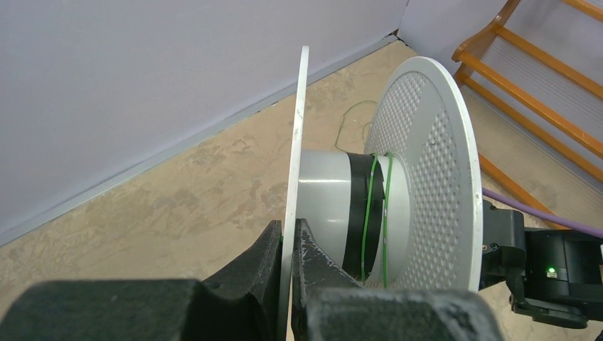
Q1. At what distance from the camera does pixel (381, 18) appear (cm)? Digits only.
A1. 78.8

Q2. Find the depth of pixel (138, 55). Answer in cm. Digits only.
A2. 47.3

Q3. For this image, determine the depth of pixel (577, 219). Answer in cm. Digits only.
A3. 58.5

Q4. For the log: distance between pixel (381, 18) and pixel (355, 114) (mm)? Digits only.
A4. 294

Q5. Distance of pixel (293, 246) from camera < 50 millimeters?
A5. nope

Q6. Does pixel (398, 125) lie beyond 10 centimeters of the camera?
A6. yep

